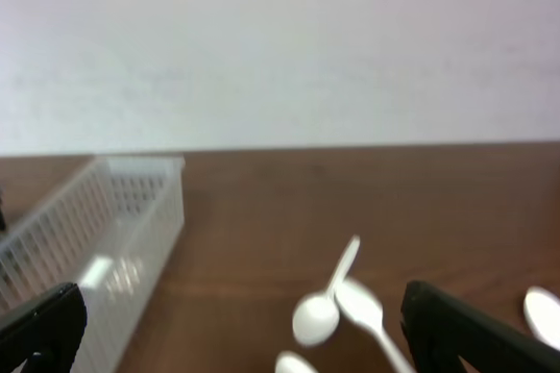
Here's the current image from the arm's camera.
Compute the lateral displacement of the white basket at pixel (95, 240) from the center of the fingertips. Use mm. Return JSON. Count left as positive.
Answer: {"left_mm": 181}
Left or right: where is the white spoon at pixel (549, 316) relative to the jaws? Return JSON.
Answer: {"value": "right"}
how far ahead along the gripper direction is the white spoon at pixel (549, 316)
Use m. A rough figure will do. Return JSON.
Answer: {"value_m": 0.15}
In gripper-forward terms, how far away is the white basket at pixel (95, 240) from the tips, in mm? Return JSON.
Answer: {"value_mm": 287}
